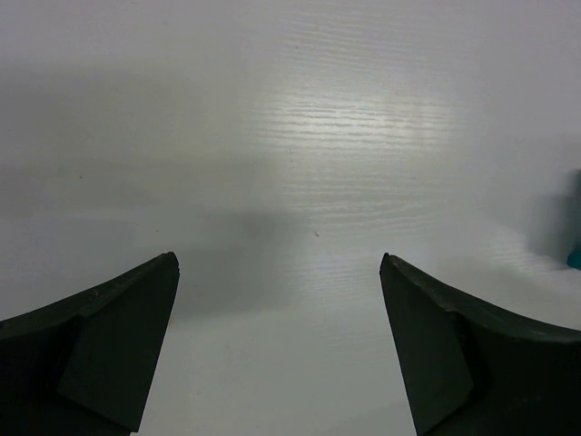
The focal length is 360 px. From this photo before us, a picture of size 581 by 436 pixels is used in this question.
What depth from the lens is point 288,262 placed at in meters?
0.224

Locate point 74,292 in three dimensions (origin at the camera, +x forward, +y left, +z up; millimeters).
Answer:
(201, 125, -42)

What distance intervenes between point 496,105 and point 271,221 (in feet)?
0.530

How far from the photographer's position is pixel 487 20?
0.211 m

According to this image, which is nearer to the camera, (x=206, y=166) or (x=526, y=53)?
(x=206, y=166)

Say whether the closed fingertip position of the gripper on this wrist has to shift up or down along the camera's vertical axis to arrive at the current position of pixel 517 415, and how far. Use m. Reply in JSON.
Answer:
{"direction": "down", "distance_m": 0.017}

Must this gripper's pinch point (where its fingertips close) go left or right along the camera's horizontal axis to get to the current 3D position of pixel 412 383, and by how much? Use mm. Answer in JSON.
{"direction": "right", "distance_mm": 45}

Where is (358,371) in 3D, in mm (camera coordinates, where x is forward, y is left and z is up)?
(257, -47, -111)

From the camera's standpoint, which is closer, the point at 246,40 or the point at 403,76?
the point at 246,40

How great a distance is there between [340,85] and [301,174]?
5.5 cm

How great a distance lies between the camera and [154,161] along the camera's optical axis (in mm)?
192

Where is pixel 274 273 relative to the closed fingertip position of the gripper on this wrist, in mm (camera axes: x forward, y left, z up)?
(74, 5, -16)

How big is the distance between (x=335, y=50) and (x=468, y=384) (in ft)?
0.583

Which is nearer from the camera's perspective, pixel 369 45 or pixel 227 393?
pixel 369 45

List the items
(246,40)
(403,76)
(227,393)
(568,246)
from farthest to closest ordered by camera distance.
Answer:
(568,246)
(227,393)
(403,76)
(246,40)

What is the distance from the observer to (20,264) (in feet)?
0.627

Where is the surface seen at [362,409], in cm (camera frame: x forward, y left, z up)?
(26.7, -5.2, -14.4)

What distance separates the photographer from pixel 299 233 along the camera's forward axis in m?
0.220

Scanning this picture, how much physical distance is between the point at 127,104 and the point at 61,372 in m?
0.146

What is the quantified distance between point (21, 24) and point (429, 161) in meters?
0.229

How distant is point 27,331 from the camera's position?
70 mm

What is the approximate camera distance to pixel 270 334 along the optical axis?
23.4 cm

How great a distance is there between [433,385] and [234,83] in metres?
0.167

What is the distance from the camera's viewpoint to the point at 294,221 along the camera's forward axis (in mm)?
217

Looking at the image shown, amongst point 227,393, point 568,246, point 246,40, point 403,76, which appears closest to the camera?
point 246,40

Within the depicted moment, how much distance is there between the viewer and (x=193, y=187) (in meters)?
0.200

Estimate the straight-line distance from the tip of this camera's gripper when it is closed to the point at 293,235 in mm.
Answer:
71
